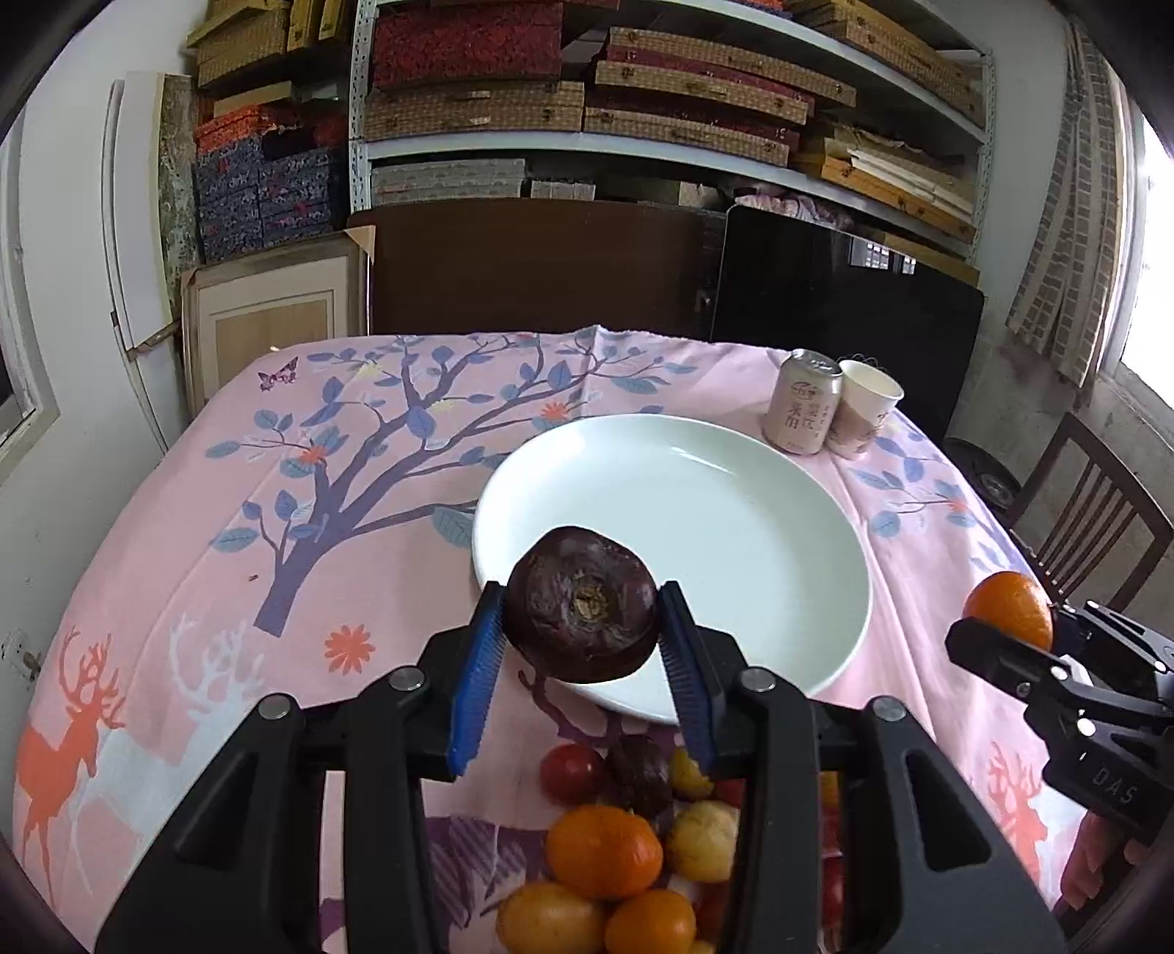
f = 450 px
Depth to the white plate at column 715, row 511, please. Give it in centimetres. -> 32.8 cm or so.
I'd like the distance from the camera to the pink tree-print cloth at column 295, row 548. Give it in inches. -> Depth: 10.7 in.
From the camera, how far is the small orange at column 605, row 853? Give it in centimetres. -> The small orange at column 605, row 853 sits about 12.5 cm away.
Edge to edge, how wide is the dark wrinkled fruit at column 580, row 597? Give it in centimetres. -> My estimate is 3.8 cm.
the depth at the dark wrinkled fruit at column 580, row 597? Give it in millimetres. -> It's 111 mm away.
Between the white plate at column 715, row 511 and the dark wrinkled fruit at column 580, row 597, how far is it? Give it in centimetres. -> I get 24.0 cm.
